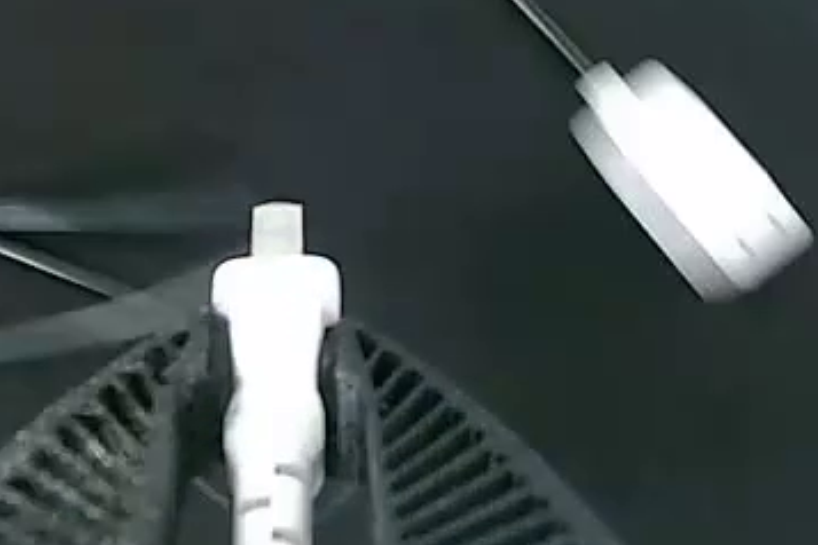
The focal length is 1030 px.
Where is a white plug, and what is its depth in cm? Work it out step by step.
Position in the image: (699, 193)
Opposite edges: (593, 66), (768, 276)
Size in pixels = √((768 − 593)² + (276 − 66)²) = 273 px
Actual size ≈ 7.6 cm
Depth = focal length × actual size / size in pixels = 1030 × 7.6 / 273 = 28.7 cm
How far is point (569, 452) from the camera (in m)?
0.26
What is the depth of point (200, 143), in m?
0.27
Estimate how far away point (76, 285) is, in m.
0.25
